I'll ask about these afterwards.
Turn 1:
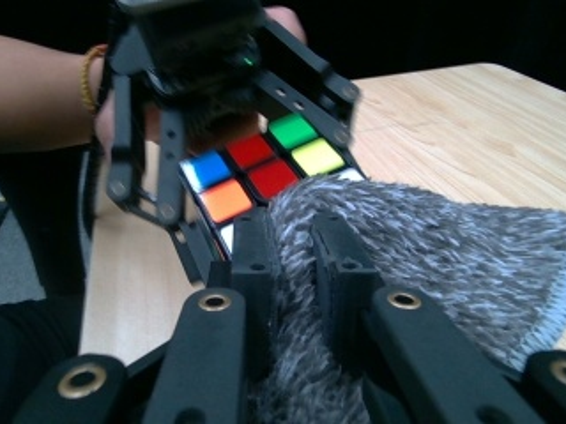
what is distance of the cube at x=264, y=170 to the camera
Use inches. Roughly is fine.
6
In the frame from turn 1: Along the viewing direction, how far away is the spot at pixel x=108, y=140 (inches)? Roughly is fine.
7
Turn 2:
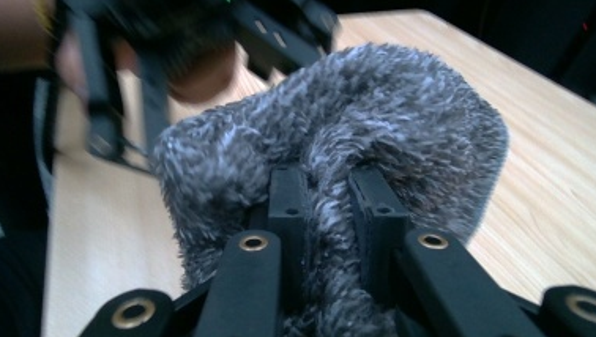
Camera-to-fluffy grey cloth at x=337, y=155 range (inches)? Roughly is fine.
4
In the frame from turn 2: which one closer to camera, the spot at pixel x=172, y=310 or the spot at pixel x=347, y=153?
spot at pixel x=172, y=310
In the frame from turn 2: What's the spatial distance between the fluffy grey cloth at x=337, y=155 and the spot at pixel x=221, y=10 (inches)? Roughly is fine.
4
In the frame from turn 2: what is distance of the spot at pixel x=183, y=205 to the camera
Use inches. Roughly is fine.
3
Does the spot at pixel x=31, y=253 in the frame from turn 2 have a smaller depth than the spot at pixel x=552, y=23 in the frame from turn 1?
yes
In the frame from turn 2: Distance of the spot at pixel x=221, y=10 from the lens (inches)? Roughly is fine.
6
